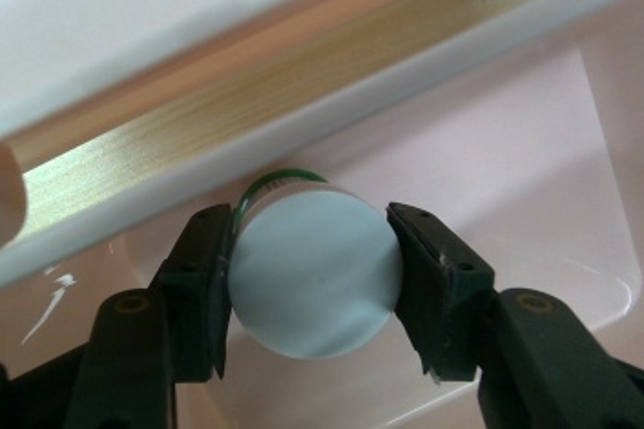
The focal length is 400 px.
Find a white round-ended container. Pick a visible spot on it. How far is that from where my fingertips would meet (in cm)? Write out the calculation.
Where the fingertips would meet: pixel (305, 236), depth ≈ 11.4 cm
White round-ended container: pixel (312, 263), depth ≈ 8.8 cm
Forward = object depth − fingertip depth = 8.8 − 11.4 = -2.6 cm
Right of the fingertips ≈ -0.1 cm
Down from the fingertips ≈ 0.4 cm
Straight-line distance = √(forward² + right² + down²) = √((-2.6)² + (-0.1)² + 0.4²) = 2.6 cm
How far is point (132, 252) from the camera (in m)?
0.158
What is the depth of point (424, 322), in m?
0.081
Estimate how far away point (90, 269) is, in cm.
15.9
